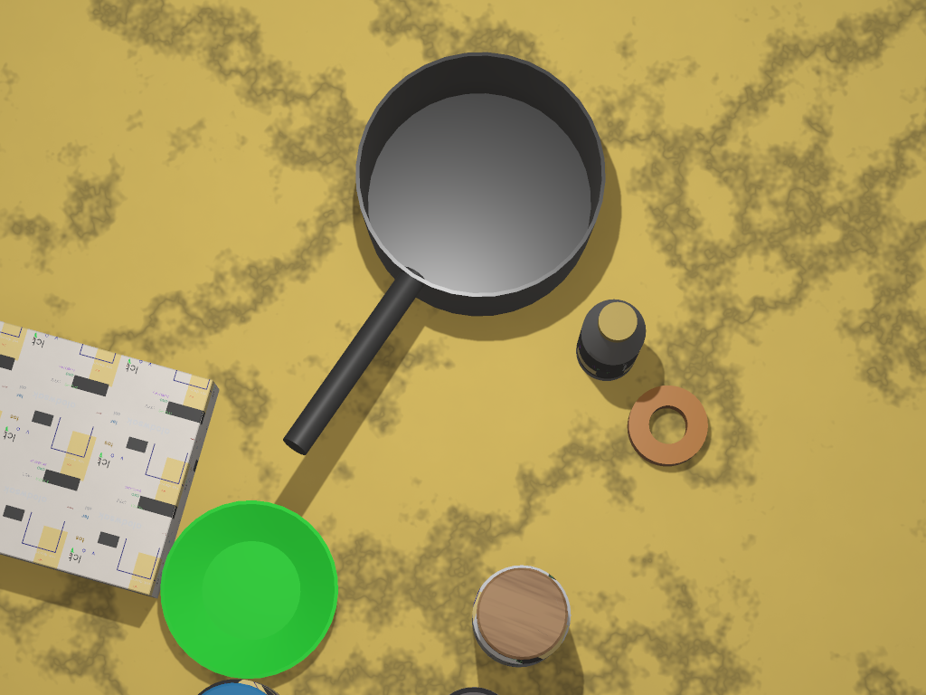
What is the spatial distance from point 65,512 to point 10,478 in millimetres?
53

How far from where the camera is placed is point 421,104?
2141mm

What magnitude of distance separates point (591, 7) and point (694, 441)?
1.257 feet

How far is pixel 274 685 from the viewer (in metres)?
2.09

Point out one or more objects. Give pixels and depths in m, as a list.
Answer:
- pot [467, 200]: 2.144 m
- bottle [610, 339]: 1.974 m

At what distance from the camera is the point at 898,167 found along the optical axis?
2.15m

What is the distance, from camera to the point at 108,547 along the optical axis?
80.50 inches

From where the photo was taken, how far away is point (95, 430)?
6.755ft

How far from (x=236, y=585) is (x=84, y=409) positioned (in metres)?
0.19

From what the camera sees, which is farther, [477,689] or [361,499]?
[361,499]

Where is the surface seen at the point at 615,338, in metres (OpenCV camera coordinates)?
(0.118, -0.007, 1.970)

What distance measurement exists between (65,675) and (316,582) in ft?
0.72

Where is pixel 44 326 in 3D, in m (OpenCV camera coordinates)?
(-0.350, -0.018, 2.132)

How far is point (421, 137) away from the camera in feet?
7.06

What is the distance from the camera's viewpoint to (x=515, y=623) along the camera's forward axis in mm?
1967

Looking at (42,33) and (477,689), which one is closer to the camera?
(477,689)

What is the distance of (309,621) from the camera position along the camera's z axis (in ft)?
6.83
